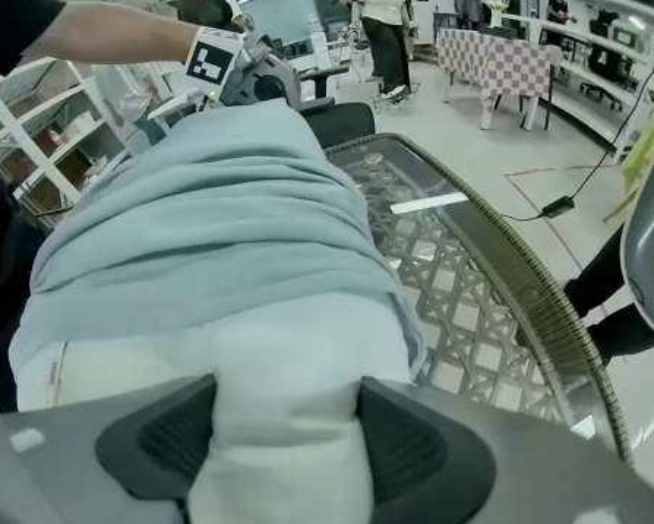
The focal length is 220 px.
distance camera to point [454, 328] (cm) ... 19
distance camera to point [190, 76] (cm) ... 23
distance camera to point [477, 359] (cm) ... 17
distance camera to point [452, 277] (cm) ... 22
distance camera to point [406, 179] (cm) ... 32
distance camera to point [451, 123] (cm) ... 172
